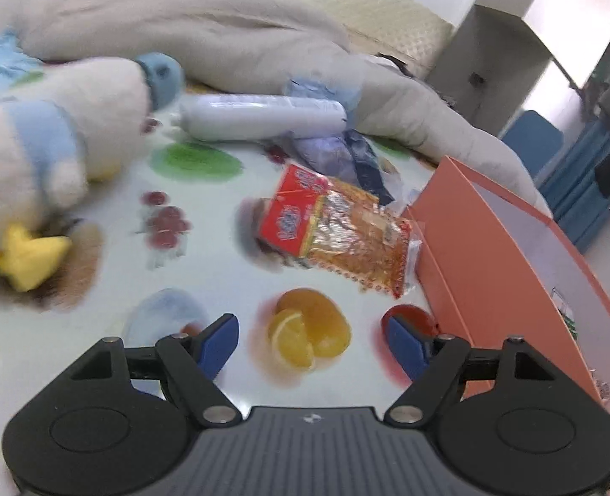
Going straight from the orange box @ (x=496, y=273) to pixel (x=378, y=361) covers 133 mm.
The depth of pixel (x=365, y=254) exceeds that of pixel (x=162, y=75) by 79 mm.
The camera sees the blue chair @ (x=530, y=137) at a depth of 1383 mm.
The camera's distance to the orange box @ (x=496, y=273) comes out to 248 mm.
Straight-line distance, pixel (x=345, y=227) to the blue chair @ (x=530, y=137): 1737 mm.
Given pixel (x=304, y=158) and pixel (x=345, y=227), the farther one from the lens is pixel (x=304, y=158).
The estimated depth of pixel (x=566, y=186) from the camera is 1711 mm.
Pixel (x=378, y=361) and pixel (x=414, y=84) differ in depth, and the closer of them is pixel (x=378, y=361).
